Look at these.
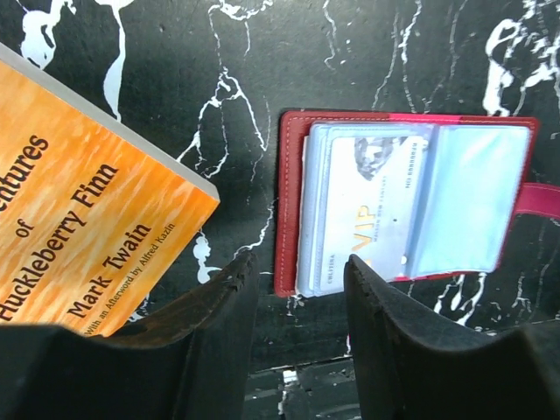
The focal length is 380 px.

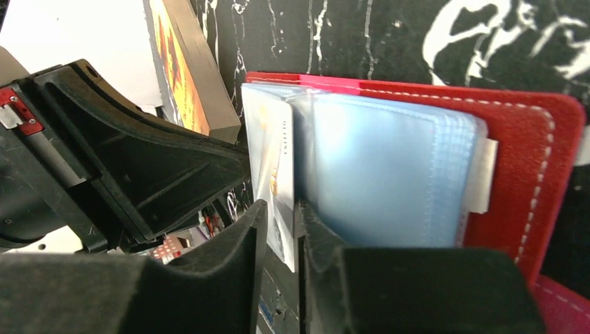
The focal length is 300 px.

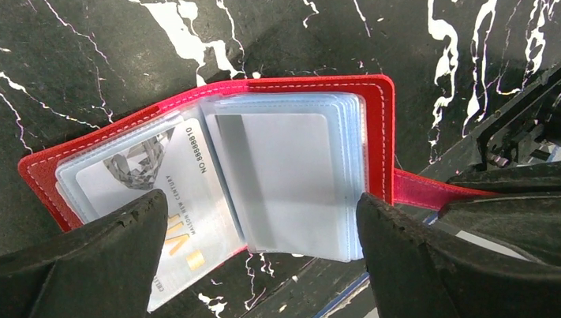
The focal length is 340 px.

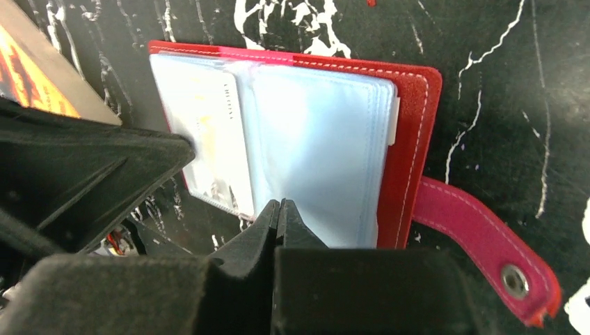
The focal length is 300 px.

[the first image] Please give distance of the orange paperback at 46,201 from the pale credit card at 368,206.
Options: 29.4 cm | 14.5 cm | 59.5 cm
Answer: 14.5 cm
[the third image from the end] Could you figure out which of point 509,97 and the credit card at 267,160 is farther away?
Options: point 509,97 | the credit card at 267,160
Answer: the credit card at 267,160
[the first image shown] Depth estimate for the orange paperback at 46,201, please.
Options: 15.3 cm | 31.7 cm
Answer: 15.3 cm
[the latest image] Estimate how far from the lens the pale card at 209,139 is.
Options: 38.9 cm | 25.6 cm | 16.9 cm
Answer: 16.9 cm
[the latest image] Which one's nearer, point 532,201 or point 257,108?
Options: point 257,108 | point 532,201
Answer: point 532,201
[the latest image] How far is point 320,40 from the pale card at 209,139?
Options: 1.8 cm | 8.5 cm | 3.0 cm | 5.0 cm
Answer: 8.5 cm
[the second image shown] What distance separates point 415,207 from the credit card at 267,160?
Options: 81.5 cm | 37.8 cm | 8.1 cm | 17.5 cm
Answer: 8.1 cm
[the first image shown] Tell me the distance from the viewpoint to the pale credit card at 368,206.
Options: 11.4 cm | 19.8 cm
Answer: 19.8 cm
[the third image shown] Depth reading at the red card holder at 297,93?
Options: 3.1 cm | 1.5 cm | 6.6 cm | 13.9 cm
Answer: 13.9 cm
